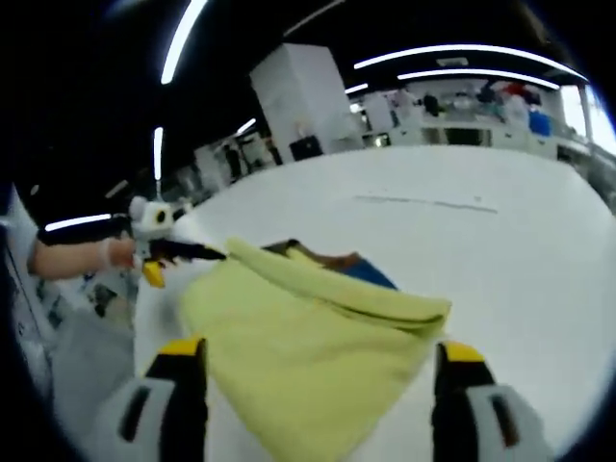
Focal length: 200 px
**Question:** For this image, determine the depth of pixel column 292, row 161. Answer in a sentence.
**Answer:** The camera is 291.9 centimetres from pixel column 292, row 161.

**Question:** How far are pixel column 399, row 196 and the yellow garment located at column 308, row 337 from each other? Answer in a sentence.
**Answer:** I'd say 32.4 centimetres.

**Question:** Pixel column 281, row 100 is how far from the camera? Answer in a sentence.
**Answer:** The depth is 233.7 centimetres.

**Question:** Distance to pixel column 399, row 196 exceeds distance to pixel column 444, row 270 by how much? Answer in a sentence.
**Answer:** Depth difference is 18.3 centimetres.

**Question:** how far past pixel column 386, row 345 is the yellow garment located at column 308, row 337, depth-wise
Tell me briefly.
**Answer:** Looks like 3.8 centimetres.

**Question:** How much more depth does pixel column 440, row 138 have than pixel column 273, row 334? Answer in a sentence.
**Answer:** Depth difference is 186.2 centimetres.

